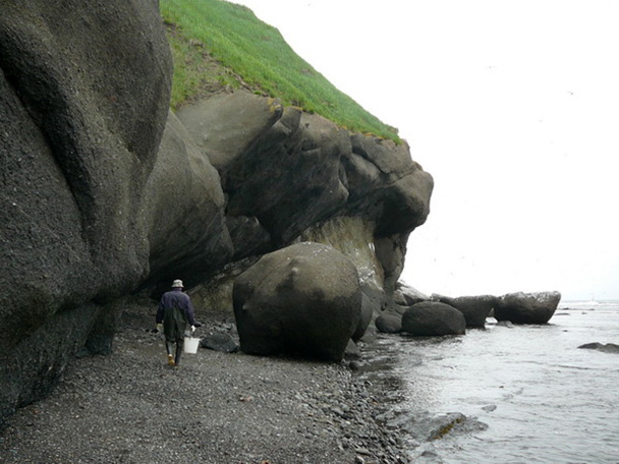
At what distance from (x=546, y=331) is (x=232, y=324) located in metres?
24.3

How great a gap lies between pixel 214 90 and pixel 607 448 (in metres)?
22.5

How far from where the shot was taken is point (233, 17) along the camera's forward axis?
50.4 meters

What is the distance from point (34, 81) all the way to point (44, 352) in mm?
3856

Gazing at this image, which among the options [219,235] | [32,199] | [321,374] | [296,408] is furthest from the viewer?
[219,235]

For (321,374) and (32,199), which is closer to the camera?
(32,199)

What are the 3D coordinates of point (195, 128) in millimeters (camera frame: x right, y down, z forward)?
(-4832, -4398, 23719)

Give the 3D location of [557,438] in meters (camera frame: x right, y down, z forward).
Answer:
(5.02, 4.18, 11.29)

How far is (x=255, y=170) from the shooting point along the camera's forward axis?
84.2ft

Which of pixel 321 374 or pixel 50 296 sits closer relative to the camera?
pixel 50 296

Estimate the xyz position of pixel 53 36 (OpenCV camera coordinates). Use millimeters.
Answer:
(-3498, -2678, 7613)

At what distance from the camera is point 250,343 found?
17.1 metres

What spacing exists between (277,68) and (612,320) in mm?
48997

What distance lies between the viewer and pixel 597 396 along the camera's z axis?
1541 cm

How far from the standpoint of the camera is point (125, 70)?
30.9 feet

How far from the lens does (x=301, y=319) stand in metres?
16.4

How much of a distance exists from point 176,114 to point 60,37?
17.4 meters

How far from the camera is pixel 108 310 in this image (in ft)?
39.4

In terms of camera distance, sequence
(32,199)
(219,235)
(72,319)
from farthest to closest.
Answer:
(219,235) → (72,319) → (32,199)

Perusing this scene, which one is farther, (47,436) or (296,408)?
(296,408)

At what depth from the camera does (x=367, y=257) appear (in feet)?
134

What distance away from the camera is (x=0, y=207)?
627 centimetres

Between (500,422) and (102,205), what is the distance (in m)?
9.57
